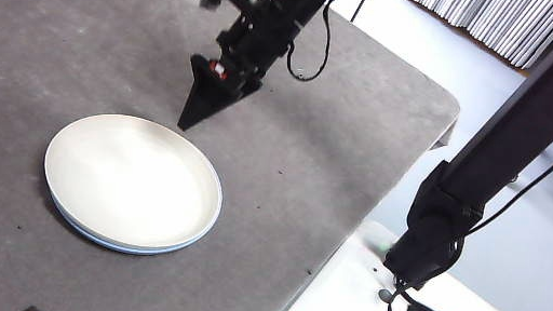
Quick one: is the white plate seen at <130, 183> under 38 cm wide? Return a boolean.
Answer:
true
